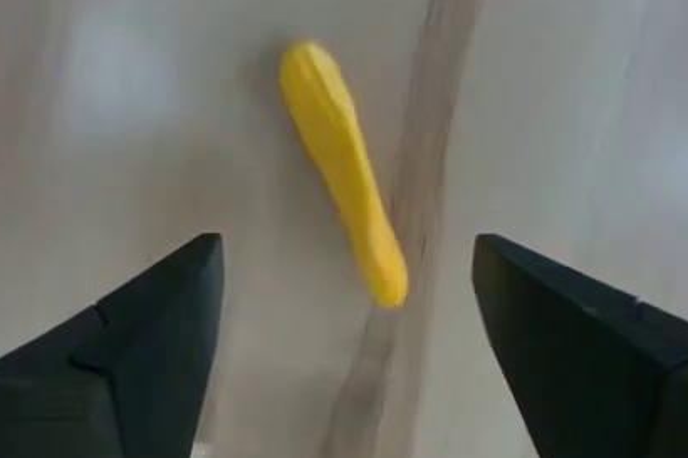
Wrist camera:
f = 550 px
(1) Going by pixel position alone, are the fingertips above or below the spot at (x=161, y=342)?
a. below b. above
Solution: b
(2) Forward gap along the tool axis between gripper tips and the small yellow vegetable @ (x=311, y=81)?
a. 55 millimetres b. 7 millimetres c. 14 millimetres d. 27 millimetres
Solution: d
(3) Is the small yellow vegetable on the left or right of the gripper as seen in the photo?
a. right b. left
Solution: b
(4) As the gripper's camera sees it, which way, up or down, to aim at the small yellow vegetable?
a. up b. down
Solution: a
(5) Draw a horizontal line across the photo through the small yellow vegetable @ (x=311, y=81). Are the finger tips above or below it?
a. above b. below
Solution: b
